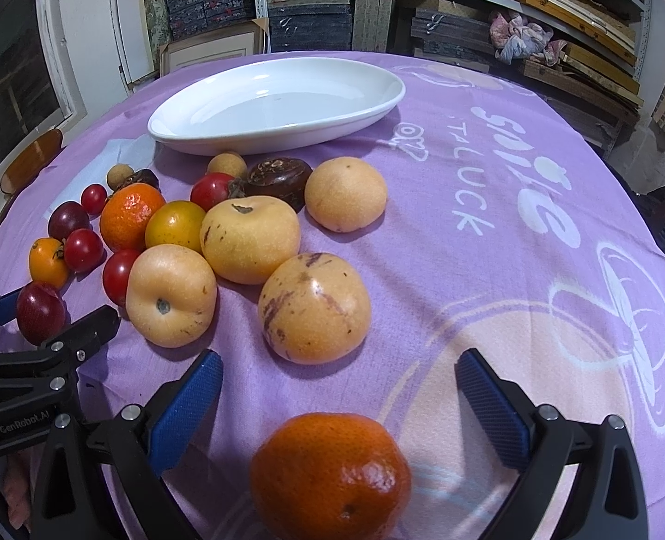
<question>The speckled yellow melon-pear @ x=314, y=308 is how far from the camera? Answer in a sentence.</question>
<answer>In this image, the depth of the speckled yellow melon-pear @ x=314, y=308 is roughly 0.094 m.</answer>
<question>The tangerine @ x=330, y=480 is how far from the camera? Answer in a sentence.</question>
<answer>In this image, the depth of the tangerine @ x=330, y=480 is roughly 0.056 m.</answer>
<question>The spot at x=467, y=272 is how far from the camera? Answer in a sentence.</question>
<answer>In this image, the depth of the spot at x=467, y=272 is roughly 0.140 m.</answer>
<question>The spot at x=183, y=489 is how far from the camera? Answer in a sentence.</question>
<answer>In this image, the depth of the spot at x=183, y=489 is roughly 0.078 m.</answer>
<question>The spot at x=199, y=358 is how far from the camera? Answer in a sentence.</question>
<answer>In this image, the depth of the spot at x=199, y=358 is roughly 0.096 m.</answer>
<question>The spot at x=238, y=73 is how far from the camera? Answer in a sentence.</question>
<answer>In this image, the depth of the spot at x=238, y=73 is roughly 0.299 m.</answer>
